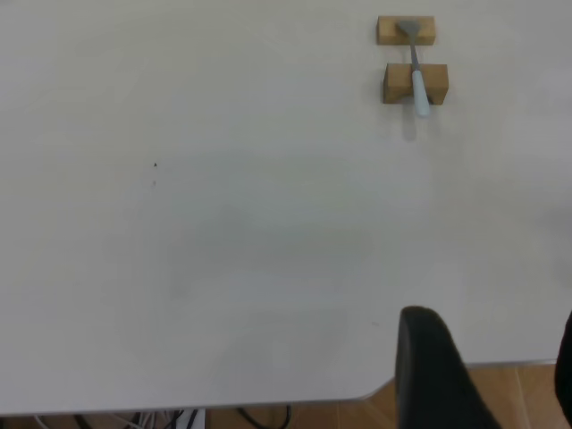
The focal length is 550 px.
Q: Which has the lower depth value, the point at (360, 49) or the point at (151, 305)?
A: It looks like the point at (151, 305) is nearer.
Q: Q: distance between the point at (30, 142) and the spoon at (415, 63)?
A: ~41.1 centimetres
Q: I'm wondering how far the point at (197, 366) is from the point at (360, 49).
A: Around 38.9 centimetres, point to point.
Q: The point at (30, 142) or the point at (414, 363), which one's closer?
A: The closer one is the point at (414, 363).
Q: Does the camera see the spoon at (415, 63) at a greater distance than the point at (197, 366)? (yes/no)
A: Yes.
